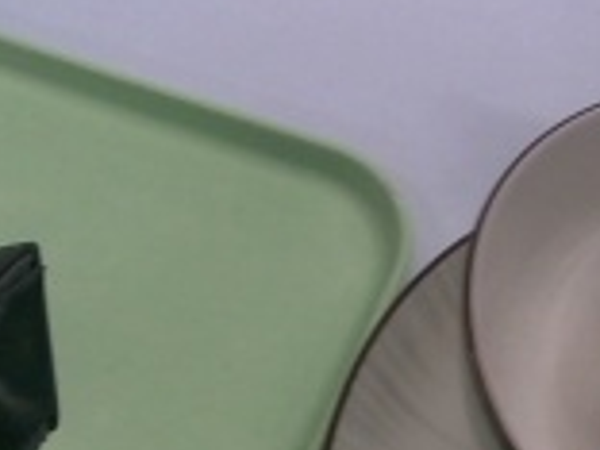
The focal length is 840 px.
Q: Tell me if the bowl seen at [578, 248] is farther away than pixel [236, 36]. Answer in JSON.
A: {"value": false}
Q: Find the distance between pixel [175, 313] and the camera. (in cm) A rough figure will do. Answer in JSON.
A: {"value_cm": 22}
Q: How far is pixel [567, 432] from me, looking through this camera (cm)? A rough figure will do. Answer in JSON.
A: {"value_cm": 17}
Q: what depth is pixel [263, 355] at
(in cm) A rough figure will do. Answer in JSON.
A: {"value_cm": 22}
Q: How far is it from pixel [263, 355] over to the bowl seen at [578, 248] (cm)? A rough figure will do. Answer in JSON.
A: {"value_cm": 8}
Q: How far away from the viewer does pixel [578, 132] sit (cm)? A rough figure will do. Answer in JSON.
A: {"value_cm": 17}
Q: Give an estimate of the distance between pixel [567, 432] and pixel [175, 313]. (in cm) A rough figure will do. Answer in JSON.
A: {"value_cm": 11}
